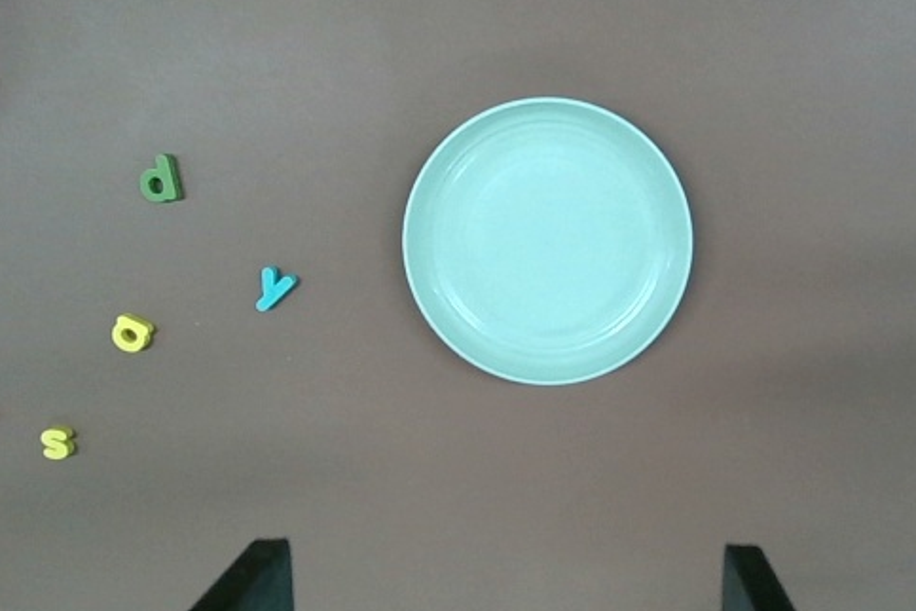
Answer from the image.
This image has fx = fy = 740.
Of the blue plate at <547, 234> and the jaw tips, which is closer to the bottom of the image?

the jaw tips

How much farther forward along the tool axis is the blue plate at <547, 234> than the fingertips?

14.5 inches

